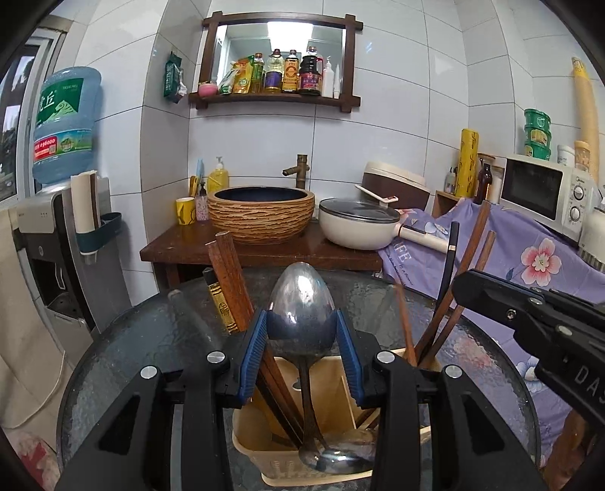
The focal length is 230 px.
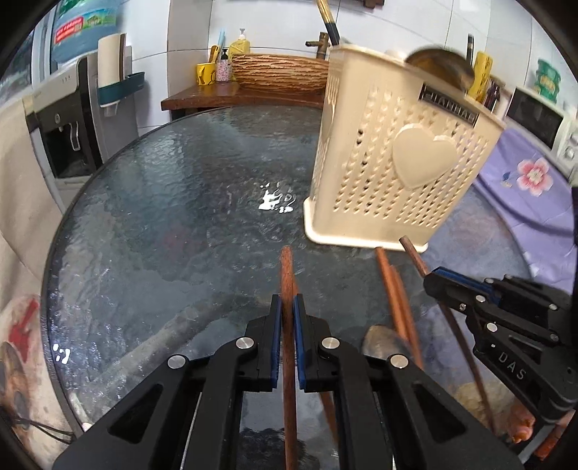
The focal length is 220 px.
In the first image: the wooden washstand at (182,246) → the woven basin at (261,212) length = 29 centimeters
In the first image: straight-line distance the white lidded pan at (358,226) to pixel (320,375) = 56 centimeters
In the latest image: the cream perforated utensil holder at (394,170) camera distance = 14 centimeters
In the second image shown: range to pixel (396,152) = 12 centimeters
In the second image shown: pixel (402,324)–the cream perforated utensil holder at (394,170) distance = 11 centimeters
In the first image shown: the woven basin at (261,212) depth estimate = 65 centimeters
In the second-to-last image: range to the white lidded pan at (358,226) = 66 centimeters
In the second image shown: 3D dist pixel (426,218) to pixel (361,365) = 16 centimeters
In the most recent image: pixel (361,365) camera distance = 6 centimeters
